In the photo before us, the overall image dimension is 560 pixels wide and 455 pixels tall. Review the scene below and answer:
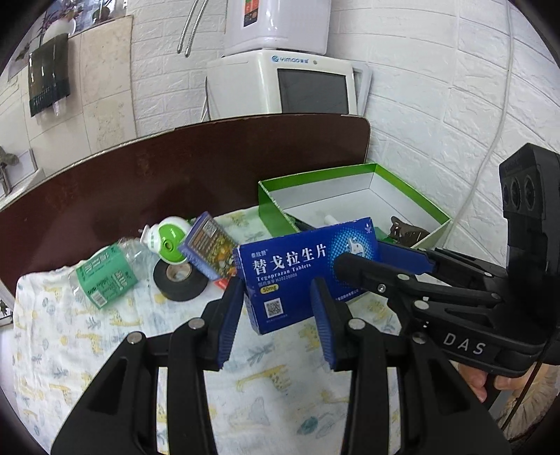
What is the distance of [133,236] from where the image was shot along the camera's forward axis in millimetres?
262

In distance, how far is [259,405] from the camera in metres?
0.150

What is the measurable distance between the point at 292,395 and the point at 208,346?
15.4 centimetres

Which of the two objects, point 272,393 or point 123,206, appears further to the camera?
point 123,206

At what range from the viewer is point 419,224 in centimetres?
34.9

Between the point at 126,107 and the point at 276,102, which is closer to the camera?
the point at 276,102

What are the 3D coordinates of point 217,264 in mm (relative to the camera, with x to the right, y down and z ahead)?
(-71, 39, 229)

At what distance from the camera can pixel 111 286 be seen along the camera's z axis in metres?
0.192

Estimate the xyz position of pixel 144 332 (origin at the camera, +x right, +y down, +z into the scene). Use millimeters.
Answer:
(-158, 119, 190)

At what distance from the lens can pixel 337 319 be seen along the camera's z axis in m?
0.082

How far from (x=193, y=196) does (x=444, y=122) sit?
1.372ft

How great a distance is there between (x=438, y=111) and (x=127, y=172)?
18.68 inches

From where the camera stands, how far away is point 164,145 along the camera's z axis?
0.219m

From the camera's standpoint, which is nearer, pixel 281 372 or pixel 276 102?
pixel 281 372

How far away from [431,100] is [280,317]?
1.299 ft

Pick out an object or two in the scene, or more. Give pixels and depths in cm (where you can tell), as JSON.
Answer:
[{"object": "colourful printed card box", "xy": [210, 250], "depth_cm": 22.8}, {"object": "green-labelled plastic bottle", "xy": [105, 277], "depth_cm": 18.5}, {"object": "giraffe-print cloth", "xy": [88, 347]}, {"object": "black tape roll", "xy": [180, 282], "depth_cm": 23.1}]

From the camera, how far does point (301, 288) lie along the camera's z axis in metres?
0.120

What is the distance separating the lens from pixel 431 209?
0.317 m
